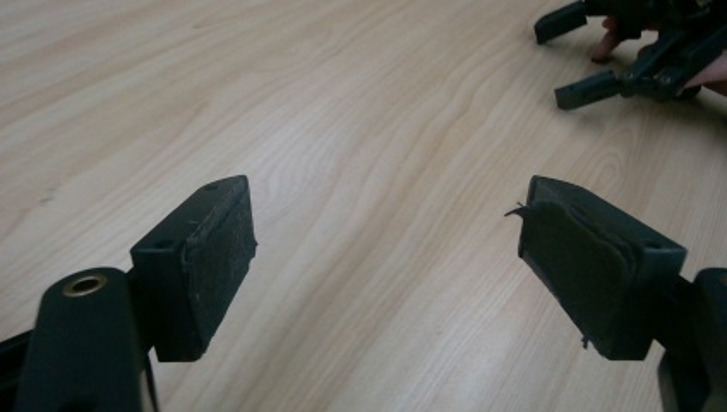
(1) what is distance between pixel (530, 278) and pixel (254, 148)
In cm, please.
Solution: 19.0 centimetres
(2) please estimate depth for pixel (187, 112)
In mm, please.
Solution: 239 millimetres
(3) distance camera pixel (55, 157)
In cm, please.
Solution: 20.8 centimetres
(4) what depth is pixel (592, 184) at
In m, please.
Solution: 0.275 metres
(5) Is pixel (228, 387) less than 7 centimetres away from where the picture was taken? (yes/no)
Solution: No
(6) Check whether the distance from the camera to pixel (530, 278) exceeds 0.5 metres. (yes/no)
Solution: No
